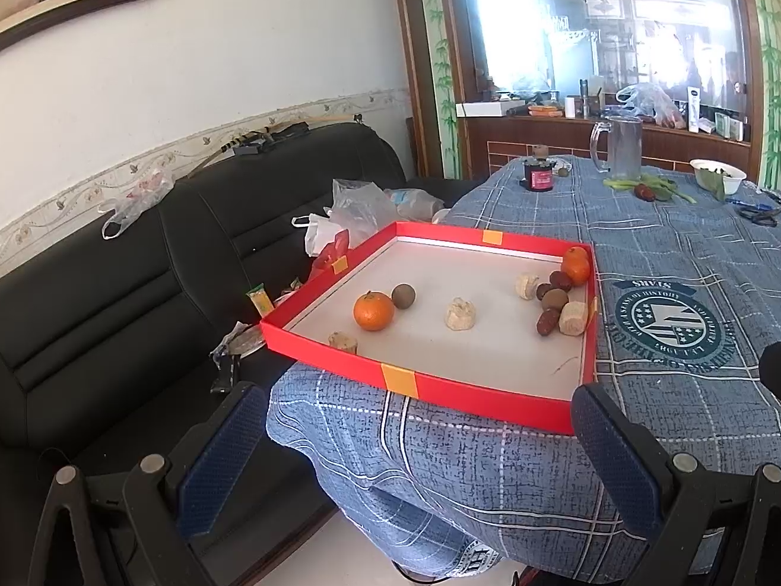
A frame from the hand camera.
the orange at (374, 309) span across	3.4 centimeters
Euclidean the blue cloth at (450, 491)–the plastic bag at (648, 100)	139.1 centimeters
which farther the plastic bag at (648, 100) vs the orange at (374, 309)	the plastic bag
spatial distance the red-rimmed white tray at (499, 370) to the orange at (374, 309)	11.4 centimeters
